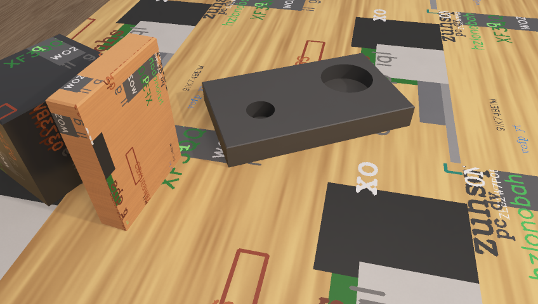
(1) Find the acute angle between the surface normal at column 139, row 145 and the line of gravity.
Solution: 90°
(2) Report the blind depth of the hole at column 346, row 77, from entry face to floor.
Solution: 1 cm
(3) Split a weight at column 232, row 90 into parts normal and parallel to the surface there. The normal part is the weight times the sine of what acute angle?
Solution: 90°
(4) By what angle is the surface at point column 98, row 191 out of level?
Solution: 90°
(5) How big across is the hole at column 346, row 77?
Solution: 3 cm
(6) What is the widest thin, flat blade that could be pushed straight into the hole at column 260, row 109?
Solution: 2 cm
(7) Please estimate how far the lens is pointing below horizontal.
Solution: 43°
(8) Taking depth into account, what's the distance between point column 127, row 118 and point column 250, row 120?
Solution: 8 cm
